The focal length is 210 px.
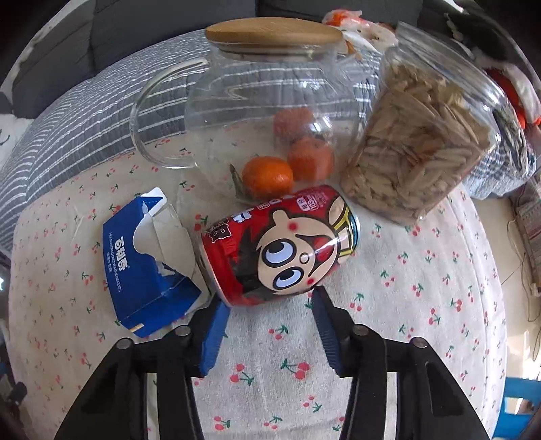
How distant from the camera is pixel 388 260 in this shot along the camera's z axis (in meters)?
0.149

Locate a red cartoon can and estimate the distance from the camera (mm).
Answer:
(280,246), 101 mm

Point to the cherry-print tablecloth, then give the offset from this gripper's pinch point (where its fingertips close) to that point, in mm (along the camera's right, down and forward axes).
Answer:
[405,304], offset (104, 16, 5)

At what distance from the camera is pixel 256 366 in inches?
4.65

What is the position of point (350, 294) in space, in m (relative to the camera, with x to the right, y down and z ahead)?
(0.056, 0.040, 0.138)

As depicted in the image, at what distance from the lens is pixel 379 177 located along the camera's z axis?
142 mm

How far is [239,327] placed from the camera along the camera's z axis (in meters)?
0.128

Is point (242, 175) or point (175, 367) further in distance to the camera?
point (242, 175)

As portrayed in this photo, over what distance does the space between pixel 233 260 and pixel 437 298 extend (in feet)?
0.564

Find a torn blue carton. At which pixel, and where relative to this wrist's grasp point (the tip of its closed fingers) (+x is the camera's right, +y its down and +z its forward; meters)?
[148,264], offset (-0.082, -0.019, -0.010)

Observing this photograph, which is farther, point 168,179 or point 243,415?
point 168,179

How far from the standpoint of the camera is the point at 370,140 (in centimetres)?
12.3

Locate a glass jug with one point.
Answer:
(266,112)

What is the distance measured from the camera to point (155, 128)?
194 millimetres

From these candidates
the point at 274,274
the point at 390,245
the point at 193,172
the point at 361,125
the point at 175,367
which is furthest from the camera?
the point at 193,172

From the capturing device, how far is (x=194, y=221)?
15.6cm

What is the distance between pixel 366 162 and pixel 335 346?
130 mm

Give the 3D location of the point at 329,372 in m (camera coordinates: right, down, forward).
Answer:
(0.039, 0.090, 0.116)

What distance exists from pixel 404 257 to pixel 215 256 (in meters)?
0.148

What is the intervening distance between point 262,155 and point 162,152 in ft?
0.412

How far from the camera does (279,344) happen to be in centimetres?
12.4
